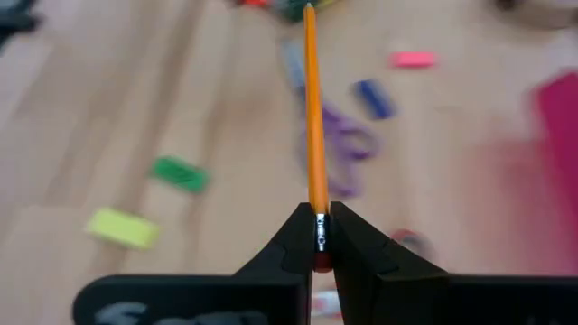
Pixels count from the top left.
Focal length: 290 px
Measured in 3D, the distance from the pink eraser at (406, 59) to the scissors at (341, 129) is 13.9 centimeters.
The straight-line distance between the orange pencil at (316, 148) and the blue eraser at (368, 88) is 22.6 centimeters.
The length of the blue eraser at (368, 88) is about 5.0 centimeters.
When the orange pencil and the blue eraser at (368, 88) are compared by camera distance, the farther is the blue eraser.
